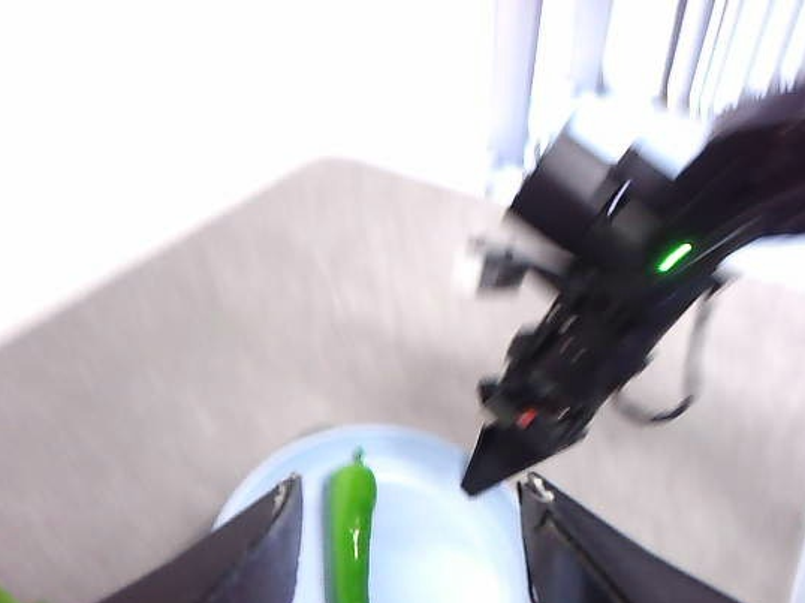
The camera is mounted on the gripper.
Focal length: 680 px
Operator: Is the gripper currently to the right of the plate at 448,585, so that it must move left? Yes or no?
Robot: No.
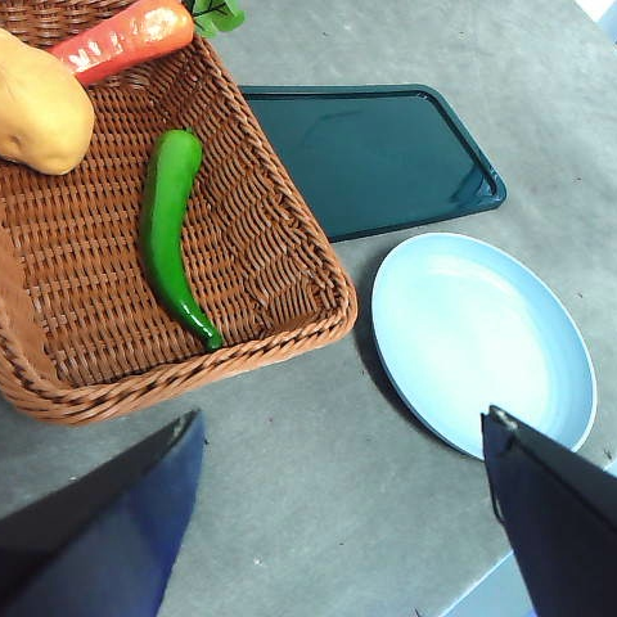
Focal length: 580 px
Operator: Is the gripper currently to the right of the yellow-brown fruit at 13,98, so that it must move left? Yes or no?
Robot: Yes.
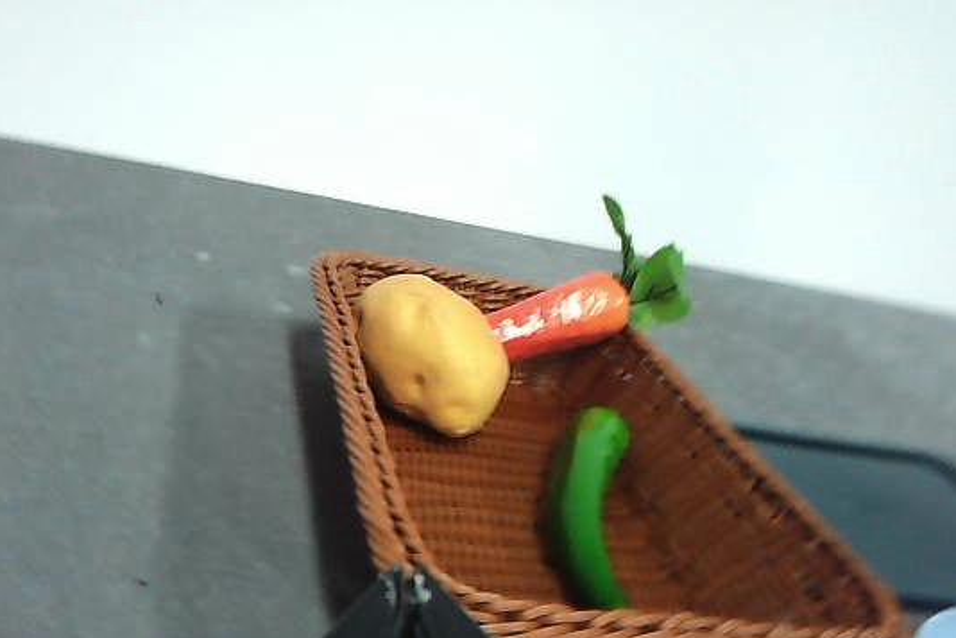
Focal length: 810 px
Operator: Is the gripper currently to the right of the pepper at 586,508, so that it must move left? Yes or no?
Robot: No.
